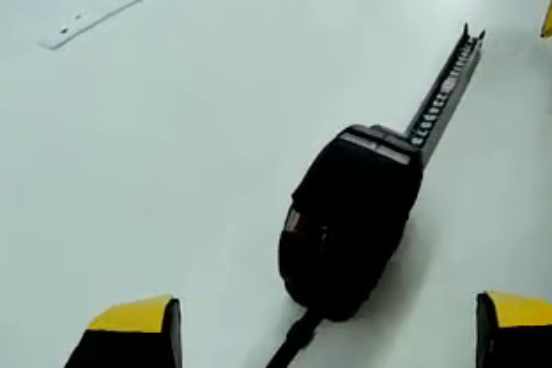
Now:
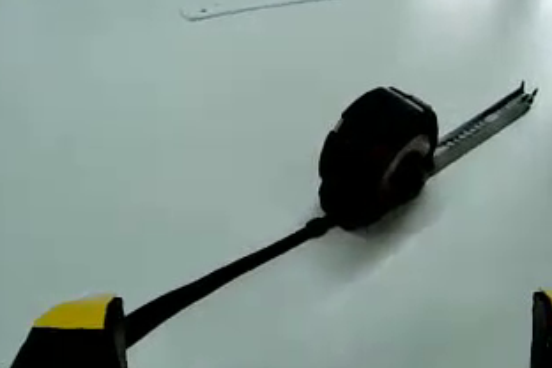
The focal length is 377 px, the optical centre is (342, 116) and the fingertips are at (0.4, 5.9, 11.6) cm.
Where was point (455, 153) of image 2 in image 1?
[428, 149]
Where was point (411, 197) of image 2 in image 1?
[399, 242]
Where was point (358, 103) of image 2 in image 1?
[311, 177]
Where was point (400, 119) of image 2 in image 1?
[380, 183]
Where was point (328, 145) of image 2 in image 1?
[285, 247]
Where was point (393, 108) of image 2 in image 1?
[365, 170]
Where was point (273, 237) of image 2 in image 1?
out of view
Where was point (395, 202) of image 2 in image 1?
[386, 263]
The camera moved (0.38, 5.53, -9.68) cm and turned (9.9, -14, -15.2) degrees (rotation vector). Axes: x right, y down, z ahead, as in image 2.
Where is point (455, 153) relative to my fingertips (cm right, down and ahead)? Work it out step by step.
Same point in image 1: (428, 149)
Lens distortion: small
With the camera's turn undone = (428, 149) rotated by (-9.9, 14, 15.2) degrees = (514, 260)
Shift in y = 260 - 153 = 107 px
Pixels from centre = 260 - 116 = 144 px
Depth = (focal length × move down - pixels from centre × move ahead) / shift = (377 × 5.53 - 144 × (-9.68)) / 107 = (2084.81 - (-1393.92)) / 107 = 3478.73 / 107 = 32.5 cm
Right of the camera ≈ 10.0 cm
Down from the camera ≈ 3.2 cm
Offset = (right, down, depth) - fingertips = (10.0, 3.2, 32.5) - (0.4, 5.9, 11.6) = (9.6, -2.7, 20.9) cm
If I closed now, would that point be between the fingertips? no
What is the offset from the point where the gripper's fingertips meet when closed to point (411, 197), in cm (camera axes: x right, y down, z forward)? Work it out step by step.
Same point in image 1: (399, 242)
Lens distortion: small
With the camera's turn undone = (399, 242) rotated by (-9.9, 14, 15.2) degrees = (456, 356)
Shift in y = 356 - 197 = 159 px
Pixels from centre = 356 - 116 = 240 px
Depth = (focal length × move down - pixels from centre × move ahead) / shift = (377 × 5.53 - 240 × (-9.68)) / 159 = (2084.81 - (-2323.2)) / 159 = 4408.01 / 159 = 27.7 cm
Right of the camera ≈ 5.2 cm
Down from the camera ≈ 6.1 cm
Offset = (right, down, depth) - fingertips = (5.2, 6.1, 27.7) - (0.4, 5.9, 11.6) = (4.8, 0.2, 16.1) cm
If I closed now, would that point be between the fingertips? no
